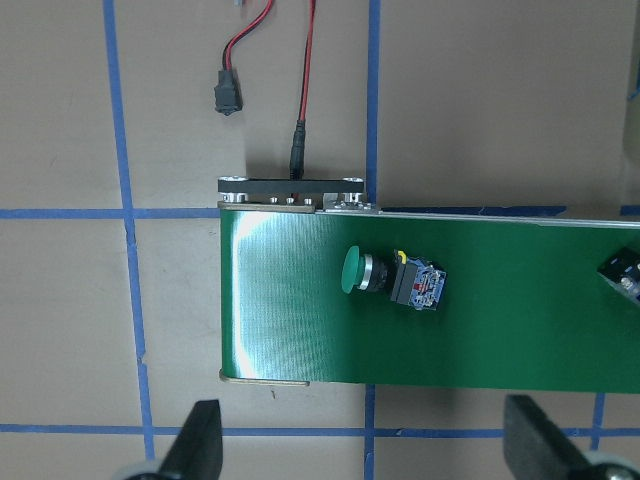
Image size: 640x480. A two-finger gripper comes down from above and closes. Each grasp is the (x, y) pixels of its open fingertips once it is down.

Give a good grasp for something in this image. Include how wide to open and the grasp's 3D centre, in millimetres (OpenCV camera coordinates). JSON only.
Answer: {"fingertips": [[388, 308], [405, 238]], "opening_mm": 60, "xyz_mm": [61, 27, 382]}

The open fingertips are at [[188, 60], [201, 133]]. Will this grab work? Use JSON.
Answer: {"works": false, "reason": "misses"}

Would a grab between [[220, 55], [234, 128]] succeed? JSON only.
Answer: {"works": true}

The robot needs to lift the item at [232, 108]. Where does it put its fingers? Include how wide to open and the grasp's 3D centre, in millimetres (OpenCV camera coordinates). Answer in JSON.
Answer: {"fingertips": [[205, 94], [250, 89]], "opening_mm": 42, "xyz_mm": [-88, -139, 430]}

